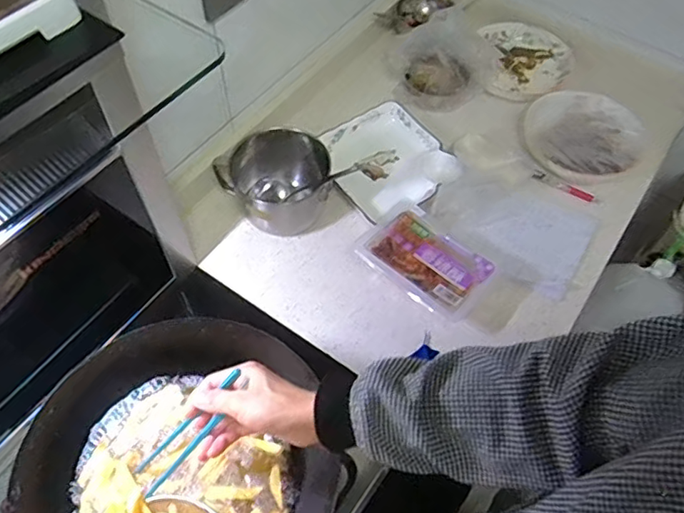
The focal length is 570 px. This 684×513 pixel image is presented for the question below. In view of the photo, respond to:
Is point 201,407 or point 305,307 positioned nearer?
point 201,407

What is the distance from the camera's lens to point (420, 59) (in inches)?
38.61

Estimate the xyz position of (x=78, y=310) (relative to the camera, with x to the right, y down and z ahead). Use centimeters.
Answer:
(-38.1, 7.7, 83.0)

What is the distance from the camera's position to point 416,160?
941 millimetres

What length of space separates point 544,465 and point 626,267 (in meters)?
0.720

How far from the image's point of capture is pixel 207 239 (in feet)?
2.797

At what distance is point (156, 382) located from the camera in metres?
0.681

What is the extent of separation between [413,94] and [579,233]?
37.7 cm

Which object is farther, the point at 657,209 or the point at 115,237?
the point at 657,209

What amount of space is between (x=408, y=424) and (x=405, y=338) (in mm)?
326

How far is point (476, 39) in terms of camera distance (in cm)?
96.4

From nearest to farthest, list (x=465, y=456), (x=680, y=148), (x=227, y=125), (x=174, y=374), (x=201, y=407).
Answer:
(x=465, y=456), (x=201, y=407), (x=174, y=374), (x=227, y=125), (x=680, y=148)

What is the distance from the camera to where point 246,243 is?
87.3cm

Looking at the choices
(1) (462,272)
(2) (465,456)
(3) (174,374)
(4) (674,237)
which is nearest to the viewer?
(2) (465,456)

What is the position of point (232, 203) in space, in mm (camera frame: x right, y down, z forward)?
(-173, -84, 907)

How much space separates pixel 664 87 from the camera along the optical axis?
3.447 ft

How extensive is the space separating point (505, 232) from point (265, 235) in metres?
0.368

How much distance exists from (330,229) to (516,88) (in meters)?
0.475

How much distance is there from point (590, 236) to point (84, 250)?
756 mm

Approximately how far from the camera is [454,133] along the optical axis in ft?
3.498

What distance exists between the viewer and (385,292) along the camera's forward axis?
0.827 meters

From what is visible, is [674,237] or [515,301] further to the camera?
[674,237]

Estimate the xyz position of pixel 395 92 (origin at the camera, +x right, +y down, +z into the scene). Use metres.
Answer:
(0.098, -0.301, 1.050)
